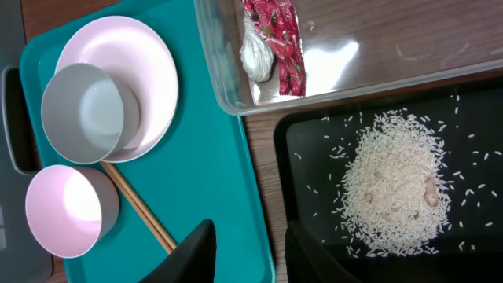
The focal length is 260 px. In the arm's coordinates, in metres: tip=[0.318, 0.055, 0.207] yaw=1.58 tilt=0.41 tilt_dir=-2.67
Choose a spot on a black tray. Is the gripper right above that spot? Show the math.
Black tray: pixel (301, 130)
Going straight down, the gripper lands at: (284, 159)
Offset right in the image ≈ 0.019 m
Offset up in the image ≈ 0.035 m
Image right, in the arm's axes = (cos(yaw), sin(yaw)) = (cos(1.58), sin(1.58)) = (-0.009, 1.000)
Image up, in the arm's axes = (-sin(yaw), cos(yaw)) = (-1.000, -0.009)
Move = offset right * image right + offset up * image up = 0.019 * (-0.009, 1.000) + 0.035 * (-1.000, -0.009) = (-0.035, 0.019) m
Goal = tip + move = (0.318, 0.055) + (-0.035, 0.019) = (0.283, 0.074) m
Distance to move = sqrt((-0.035)^2 + 0.019^2) = 0.040 m
Lined up (within 0.02 m)? 0.040 >= 0.02, so no
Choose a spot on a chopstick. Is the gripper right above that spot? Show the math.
Chopstick: pixel (163, 237)
Going straight down, the gripper lands at: (284, 159)
Offset right in the image ≈ -0.158 m
Offset up in the image ≈ -0.110 m
Image right, in the arm's axes = (cos(yaw), sin(yaw)) = (cos(1.58), sin(1.58)) = (-0.009, 1.000)
Image up, in the arm's axes = (-sin(yaw), cos(yaw)) = (-1.000, -0.009)
Move = offset right * image right + offset up * image up = -0.158 * (-0.009, 1.000) + (-0.110) * (-1.000, -0.009) = (0.111, -0.157) m
Goal = tip + move = (0.318, 0.055) + (0.111, -0.157) = (0.429, -0.102) m
Distance to move = sqrt(0.111^2 + (-0.157)^2) = 0.192 m
Lined up (within 0.02 m)? 0.192 >= 0.02, so no
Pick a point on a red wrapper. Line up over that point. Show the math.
Red wrapper: pixel (271, 12)
Going straight down, the gripper lands at: (284, 159)
Offset right in the image ≈ -0.013 m
Offset up in the image ≈ 0.157 m
Image right, in the arm's axes = (cos(yaw), sin(yaw)) = (cos(1.58), sin(1.58)) = (-0.009, 1.000)
Image up, in the arm's axes = (-sin(yaw), cos(yaw)) = (-1.000, -0.009)
Move = offset right * image right + offset up * image up = -0.013 * (-0.009, 1.000) + 0.157 * (-1.000, -0.009) = (-0.157, -0.014) m
Goal = tip + move = (0.318, 0.055) + (-0.157, -0.014) = (0.161, 0.041) m
Distance to move = sqrt((-0.157)^2 + (-0.014)^2) = 0.158 m
Lined up before moving (within 0.02 m)? 0.158 >= 0.02, so no
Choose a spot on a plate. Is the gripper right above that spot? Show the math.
Plate: pixel (115, 43)
Going straight down, the gripper lands at: (284, 159)
Offset right in the image ≈ -0.225 m
Offset up in the image ≈ 0.147 m
Image right, in the arm's axes = (cos(yaw), sin(yaw)) = (cos(1.58), sin(1.58)) = (-0.009, 1.000)
Image up, in the arm's axes = (-sin(yaw), cos(yaw)) = (-1.000, -0.009)
Move = offset right * image right + offset up * image up = -0.225 * (-0.009, 1.000) + 0.147 * (-1.000, -0.009) = (-0.145, -0.226) m
Goal = tip + move = (0.318, 0.055) + (-0.145, -0.226) = (0.173, -0.171) m
Distance to move = sqrt((-0.145)^2 + (-0.226)^2) = 0.269 m
Lined up (within 0.02 m)? 0.269 >= 0.02, so no
